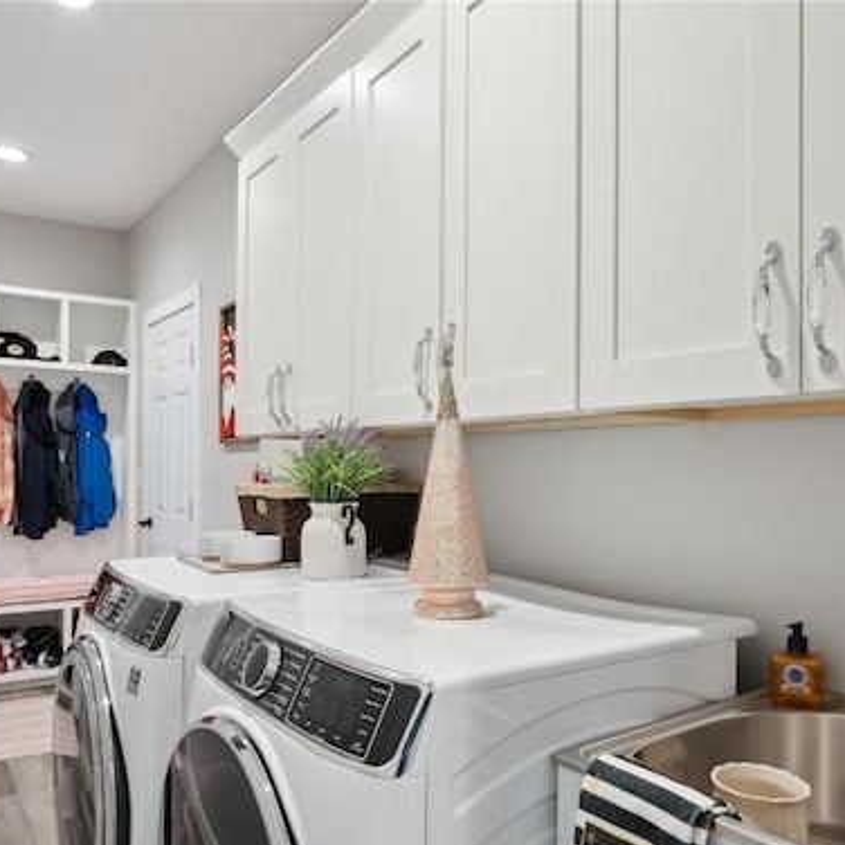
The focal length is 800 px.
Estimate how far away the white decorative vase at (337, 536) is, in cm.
184.6
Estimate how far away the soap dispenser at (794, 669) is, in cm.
128.7
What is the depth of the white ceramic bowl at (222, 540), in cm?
207.0
